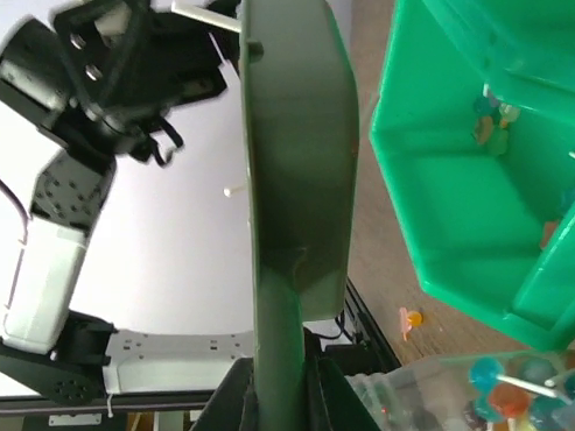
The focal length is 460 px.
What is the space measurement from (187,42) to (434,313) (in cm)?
31.5

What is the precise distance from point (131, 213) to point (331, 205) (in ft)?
2.603

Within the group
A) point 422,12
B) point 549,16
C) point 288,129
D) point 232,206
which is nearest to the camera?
point 288,129

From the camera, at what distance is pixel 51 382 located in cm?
48.3

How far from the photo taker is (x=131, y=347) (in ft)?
1.740

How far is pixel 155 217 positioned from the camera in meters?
0.837

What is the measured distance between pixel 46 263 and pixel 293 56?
1.374 ft

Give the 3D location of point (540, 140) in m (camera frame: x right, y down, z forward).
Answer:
(0.144, -0.043, 0.261)

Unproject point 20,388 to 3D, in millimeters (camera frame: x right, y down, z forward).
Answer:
(-545, 354, 904)

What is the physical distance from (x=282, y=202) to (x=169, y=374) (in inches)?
19.53

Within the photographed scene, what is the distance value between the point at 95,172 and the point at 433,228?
29.3cm

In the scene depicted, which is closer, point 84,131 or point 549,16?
point 549,16

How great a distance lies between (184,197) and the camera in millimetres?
833

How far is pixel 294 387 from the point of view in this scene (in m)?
0.075

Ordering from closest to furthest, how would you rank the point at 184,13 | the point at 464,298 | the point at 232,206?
the point at 464,298 → the point at 184,13 → the point at 232,206

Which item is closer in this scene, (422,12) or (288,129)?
(288,129)

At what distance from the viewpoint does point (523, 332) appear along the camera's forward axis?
0.698 ft

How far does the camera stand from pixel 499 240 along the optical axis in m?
0.251

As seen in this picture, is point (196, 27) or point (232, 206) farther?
point (232, 206)

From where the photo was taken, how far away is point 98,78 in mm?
279

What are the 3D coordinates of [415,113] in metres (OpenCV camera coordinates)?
(0.088, -0.070, 0.315)

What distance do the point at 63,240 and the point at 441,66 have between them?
0.357 m

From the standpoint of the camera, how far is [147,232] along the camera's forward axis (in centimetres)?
84.3
